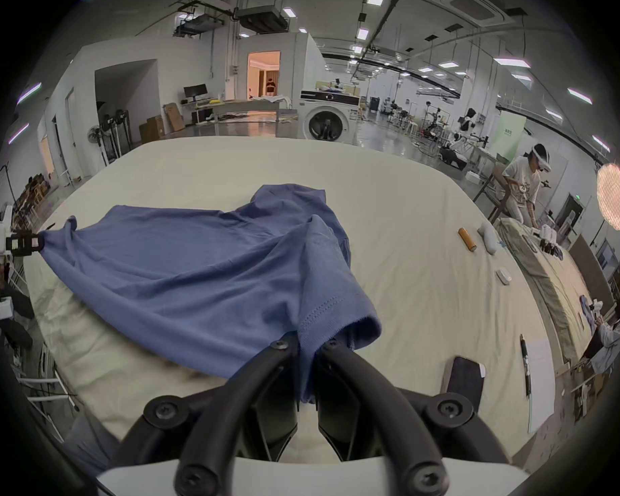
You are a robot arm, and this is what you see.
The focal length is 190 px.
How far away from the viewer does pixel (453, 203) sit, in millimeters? 556 millimeters.
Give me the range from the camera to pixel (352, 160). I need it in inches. 26.9 inches.
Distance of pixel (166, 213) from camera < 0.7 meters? Yep.
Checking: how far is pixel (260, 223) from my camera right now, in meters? 0.342 meters.
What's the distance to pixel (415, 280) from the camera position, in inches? 11.8 inches.
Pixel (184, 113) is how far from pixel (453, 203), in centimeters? 665.6 centimeters.
